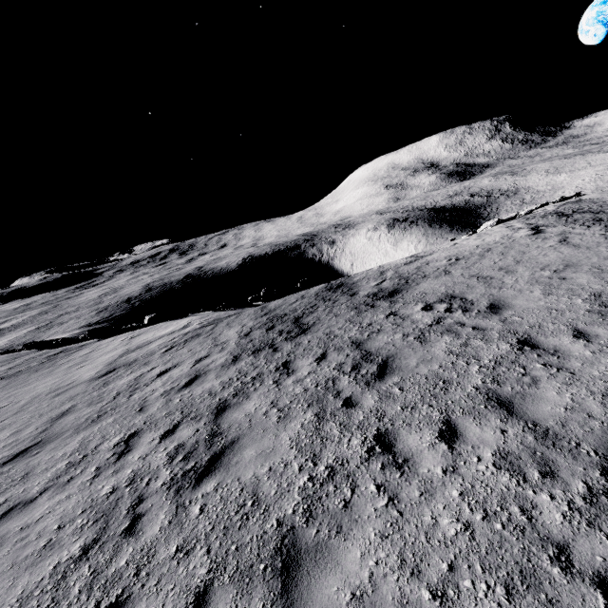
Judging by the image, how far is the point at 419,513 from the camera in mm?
3770

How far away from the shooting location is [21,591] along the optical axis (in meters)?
4.13

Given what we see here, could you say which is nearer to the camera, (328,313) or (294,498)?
(294,498)

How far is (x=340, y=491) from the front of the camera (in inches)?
171

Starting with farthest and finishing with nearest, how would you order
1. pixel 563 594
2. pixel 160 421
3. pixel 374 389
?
pixel 160 421
pixel 374 389
pixel 563 594

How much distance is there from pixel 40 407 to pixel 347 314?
11127 millimetres

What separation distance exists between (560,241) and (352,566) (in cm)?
1547

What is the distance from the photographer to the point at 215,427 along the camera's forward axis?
666 centimetres

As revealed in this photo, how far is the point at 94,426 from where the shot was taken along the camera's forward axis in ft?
26.8

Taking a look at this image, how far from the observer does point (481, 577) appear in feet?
9.93

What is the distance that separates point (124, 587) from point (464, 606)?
12.9ft

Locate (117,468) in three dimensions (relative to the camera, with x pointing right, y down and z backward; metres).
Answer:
(-3.79, 3.34, -6.16)

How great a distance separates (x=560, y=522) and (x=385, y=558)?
6.36 feet

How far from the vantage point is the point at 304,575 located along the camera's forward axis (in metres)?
3.44

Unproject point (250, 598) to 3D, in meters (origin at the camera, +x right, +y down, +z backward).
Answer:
(-0.59, 3.24, -3.34)

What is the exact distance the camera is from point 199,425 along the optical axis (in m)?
6.89

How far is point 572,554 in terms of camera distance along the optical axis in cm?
300

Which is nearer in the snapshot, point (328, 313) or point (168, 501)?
point (168, 501)

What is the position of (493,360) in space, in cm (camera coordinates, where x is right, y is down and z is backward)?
(396, 118, -636)

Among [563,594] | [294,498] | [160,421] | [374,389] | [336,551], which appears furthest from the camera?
[160,421]

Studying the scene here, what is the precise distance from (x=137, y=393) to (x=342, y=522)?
7.95 meters

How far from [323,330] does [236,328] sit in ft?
15.5

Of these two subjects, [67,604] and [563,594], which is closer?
[563,594]
